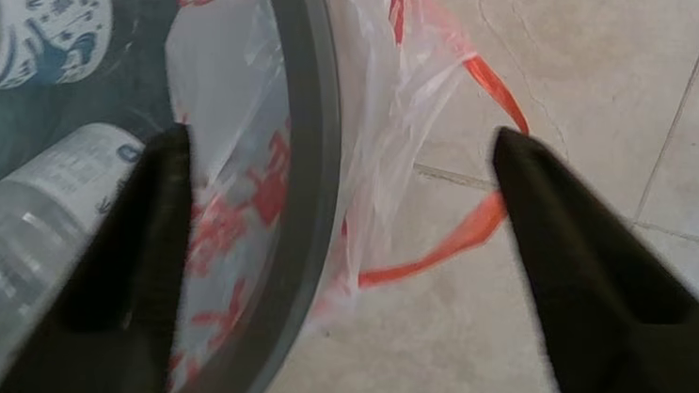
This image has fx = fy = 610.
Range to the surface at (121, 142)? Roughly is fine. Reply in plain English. The camera is 266 millimetres from the surface at (121, 142).
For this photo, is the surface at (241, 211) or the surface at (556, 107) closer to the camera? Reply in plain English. The surface at (241, 211) is the nearer one.
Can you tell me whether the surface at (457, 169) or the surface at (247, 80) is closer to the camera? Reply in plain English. The surface at (247, 80) sits closer.
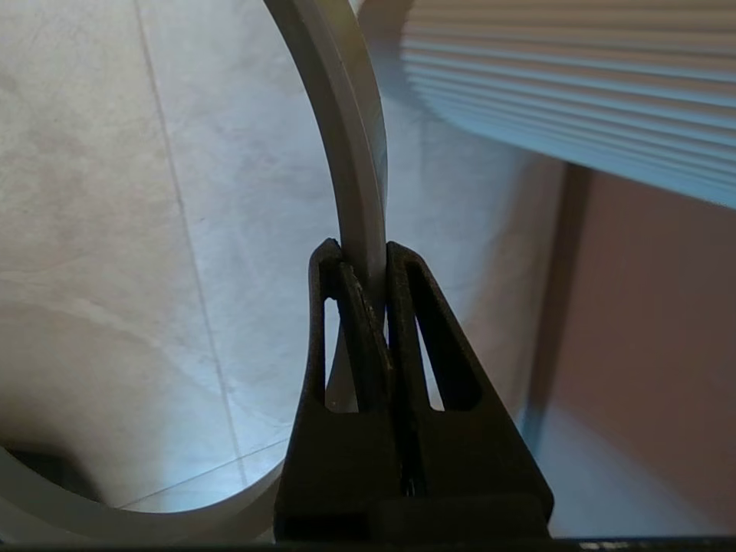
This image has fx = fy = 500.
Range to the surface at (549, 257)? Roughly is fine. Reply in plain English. The camera is 832 millimetres from the surface at (549, 257).
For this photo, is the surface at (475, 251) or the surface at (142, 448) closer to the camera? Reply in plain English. The surface at (142, 448) is the nearer one.
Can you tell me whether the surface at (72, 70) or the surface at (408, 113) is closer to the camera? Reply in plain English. The surface at (72, 70) sits closer.
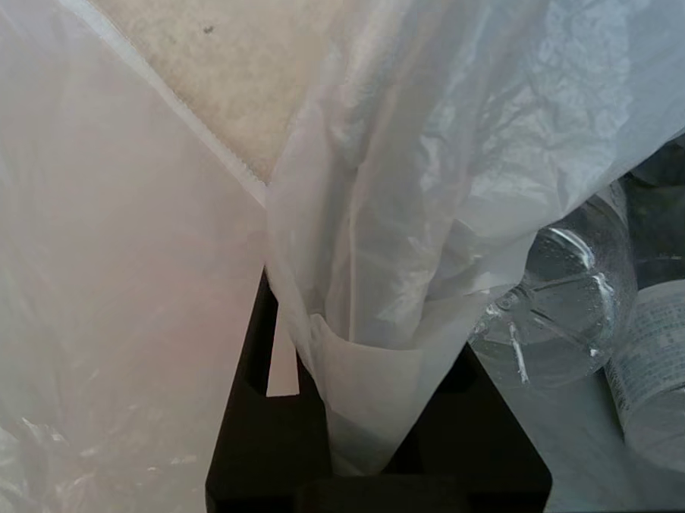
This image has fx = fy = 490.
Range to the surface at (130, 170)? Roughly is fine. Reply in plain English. The camera is 207 millimetres from the surface at (130, 170).
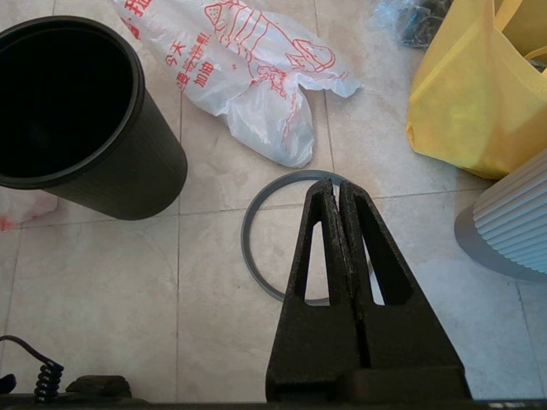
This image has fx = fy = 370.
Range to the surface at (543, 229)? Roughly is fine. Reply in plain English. The camera is 425 millimetres from the surface at (543, 229).
